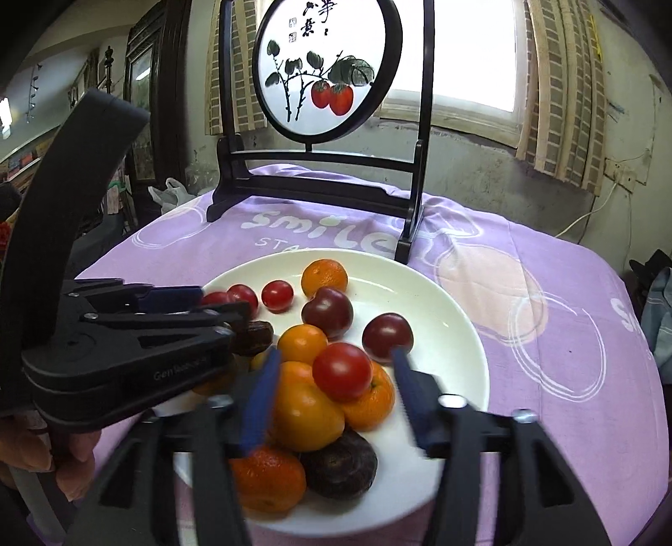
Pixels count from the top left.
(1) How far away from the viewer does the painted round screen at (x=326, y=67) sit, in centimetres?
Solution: It's roughly 25.3 cm from the lens.
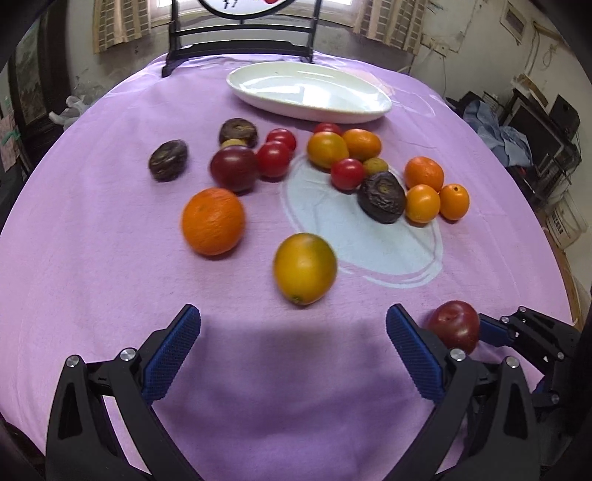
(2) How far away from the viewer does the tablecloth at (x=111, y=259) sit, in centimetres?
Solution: It's roughly 13.2 cm from the lens.
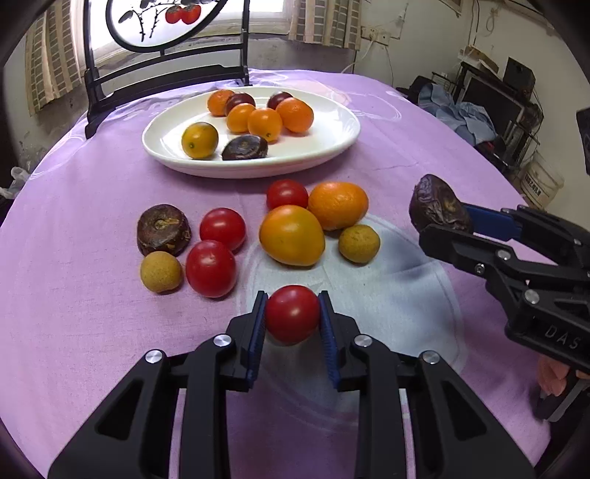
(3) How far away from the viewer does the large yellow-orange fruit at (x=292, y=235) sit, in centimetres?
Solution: It's roughly 12.9 cm from the lens.
